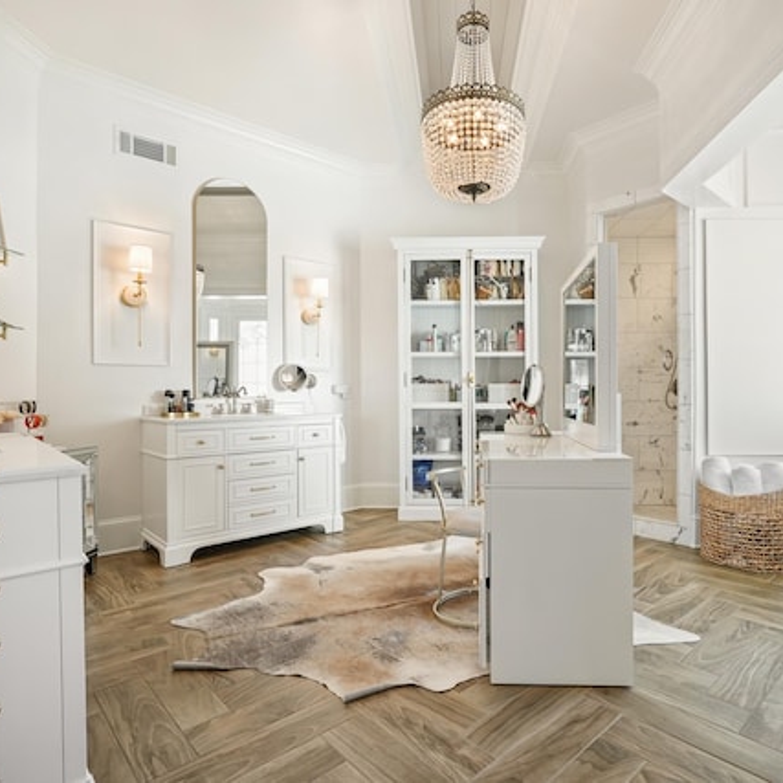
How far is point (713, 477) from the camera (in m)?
3.64
